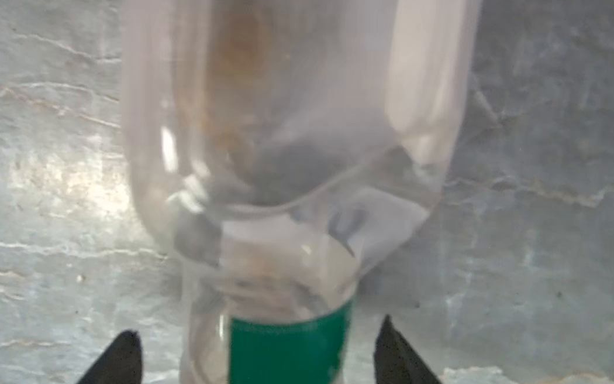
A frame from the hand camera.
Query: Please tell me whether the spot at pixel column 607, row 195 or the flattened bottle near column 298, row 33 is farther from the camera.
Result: the spot at pixel column 607, row 195
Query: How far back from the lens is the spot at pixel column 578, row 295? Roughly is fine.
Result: 0.14 metres
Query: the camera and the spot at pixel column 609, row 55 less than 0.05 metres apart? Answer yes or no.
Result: no
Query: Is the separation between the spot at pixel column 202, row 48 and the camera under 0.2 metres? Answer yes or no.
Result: yes
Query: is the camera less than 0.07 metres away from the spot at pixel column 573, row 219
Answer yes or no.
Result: no
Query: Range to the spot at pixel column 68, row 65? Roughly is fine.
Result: 0.10 metres
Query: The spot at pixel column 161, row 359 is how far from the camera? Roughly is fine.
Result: 0.14 metres
